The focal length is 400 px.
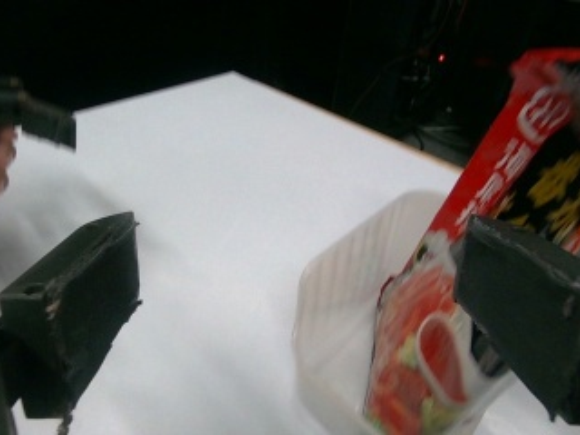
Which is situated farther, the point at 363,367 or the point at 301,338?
the point at 363,367

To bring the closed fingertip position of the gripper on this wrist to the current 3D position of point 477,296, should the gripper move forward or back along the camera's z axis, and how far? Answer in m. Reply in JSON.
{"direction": "back", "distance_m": 0.022}

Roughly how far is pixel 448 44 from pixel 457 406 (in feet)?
7.293

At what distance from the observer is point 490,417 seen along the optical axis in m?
0.248

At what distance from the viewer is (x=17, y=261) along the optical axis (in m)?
0.305

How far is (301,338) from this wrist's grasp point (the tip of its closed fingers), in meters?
0.132

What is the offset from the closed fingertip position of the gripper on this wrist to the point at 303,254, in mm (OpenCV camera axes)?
(12, 26, 232)

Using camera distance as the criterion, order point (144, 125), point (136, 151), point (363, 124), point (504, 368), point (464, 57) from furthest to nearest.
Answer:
point (464, 57), point (363, 124), point (144, 125), point (136, 151), point (504, 368)

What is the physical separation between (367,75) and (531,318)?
5.614ft

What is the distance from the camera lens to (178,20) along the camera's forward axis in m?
1.306

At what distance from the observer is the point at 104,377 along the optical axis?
238 mm

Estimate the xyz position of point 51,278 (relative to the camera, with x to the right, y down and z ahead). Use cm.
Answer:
(-3.9, 1.0, 6.2)

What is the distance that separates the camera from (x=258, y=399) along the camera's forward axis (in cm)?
24.0

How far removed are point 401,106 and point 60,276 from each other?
1.946 metres

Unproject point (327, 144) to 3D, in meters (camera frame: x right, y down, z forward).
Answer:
(0.046, -0.094, 0.510)

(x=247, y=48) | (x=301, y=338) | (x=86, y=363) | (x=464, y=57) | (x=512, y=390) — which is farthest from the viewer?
(x=464, y=57)

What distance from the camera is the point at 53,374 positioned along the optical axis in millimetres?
62

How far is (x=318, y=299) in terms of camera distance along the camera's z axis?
0.748ft

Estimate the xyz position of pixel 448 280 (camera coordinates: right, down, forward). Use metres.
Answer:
(0.076, 0.030, 0.198)

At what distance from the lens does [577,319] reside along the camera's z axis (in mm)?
66

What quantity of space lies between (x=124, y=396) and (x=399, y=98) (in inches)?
70.19

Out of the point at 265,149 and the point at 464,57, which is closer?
the point at 265,149

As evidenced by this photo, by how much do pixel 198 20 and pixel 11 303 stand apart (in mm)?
1513

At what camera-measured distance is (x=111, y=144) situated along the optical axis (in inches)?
18.48

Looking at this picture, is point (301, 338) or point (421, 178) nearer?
point (301, 338)

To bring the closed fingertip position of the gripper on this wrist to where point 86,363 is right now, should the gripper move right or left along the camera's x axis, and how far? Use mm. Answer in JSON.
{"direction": "left", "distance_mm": 36}

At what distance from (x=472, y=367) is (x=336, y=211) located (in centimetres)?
25.6
